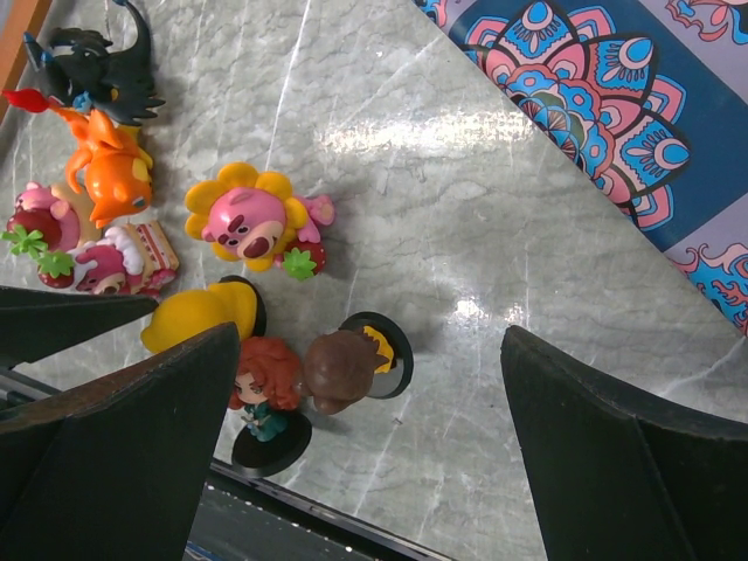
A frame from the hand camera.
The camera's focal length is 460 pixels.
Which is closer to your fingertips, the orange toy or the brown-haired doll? the brown-haired doll
